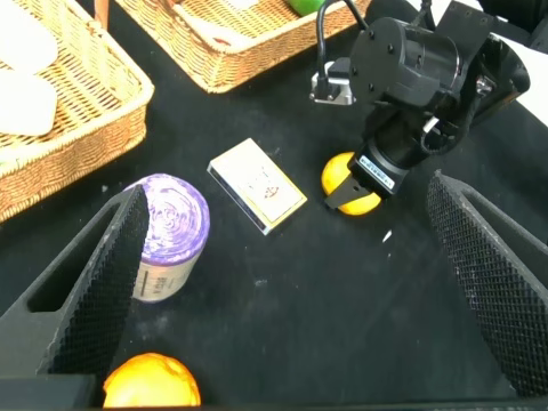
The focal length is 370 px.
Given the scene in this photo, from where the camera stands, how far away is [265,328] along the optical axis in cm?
33.9

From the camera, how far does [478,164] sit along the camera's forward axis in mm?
579

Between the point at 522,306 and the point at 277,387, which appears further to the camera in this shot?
the point at 277,387

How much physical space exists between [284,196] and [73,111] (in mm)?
232

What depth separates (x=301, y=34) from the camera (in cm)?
51.0

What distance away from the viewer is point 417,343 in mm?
393

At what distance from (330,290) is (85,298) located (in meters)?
0.33

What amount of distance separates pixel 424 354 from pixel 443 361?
2.4 centimetres

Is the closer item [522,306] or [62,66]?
[522,306]

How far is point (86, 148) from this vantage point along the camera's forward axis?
0.31 m

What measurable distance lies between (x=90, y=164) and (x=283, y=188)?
0.19 meters

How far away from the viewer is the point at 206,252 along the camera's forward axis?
35.2 centimetres

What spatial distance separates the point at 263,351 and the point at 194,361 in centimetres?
6.2

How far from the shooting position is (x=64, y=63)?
15.02 inches

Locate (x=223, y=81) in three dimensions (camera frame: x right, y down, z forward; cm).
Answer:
(-6.2, -15.0, 44.5)

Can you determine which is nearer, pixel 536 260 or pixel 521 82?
pixel 536 260

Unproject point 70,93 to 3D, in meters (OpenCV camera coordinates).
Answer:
(-0.210, -0.116, 0.368)

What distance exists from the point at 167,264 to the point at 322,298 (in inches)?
7.77

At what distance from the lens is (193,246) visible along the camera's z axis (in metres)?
0.23

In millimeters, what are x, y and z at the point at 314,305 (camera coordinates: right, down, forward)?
(40, 99, 369)

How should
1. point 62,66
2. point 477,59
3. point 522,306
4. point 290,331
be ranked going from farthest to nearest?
point 62,66 > point 290,331 > point 477,59 > point 522,306

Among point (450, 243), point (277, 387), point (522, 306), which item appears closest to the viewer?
point (522, 306)

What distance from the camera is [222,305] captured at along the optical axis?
13.16 inches
